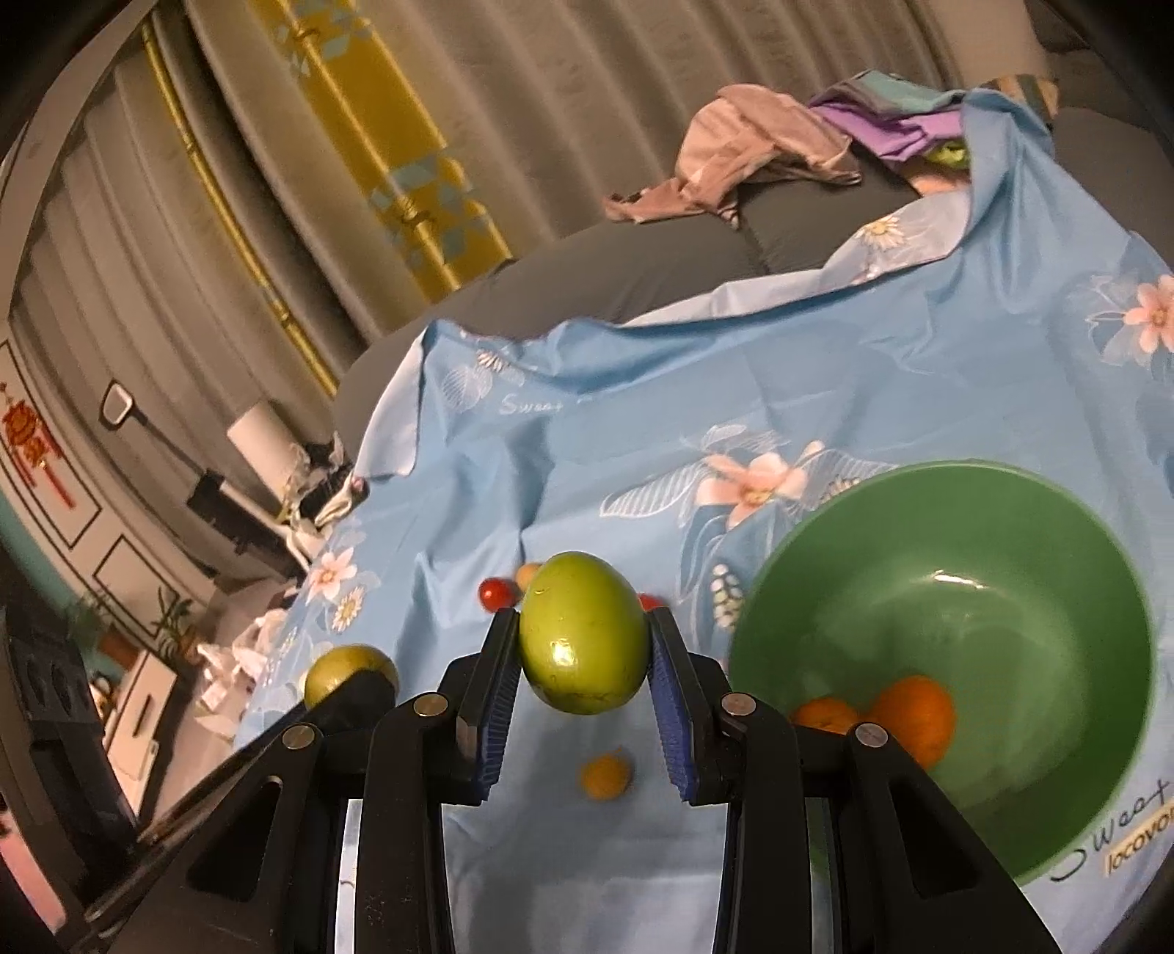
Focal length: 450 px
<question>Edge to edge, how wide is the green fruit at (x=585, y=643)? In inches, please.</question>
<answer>1.2</answer>
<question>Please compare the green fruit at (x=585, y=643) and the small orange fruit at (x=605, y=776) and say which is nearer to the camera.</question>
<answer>green fruit</answer>
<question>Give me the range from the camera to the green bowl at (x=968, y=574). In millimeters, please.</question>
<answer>188</answer>
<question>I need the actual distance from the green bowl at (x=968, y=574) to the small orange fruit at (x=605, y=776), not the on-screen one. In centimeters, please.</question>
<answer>23.3</answer>
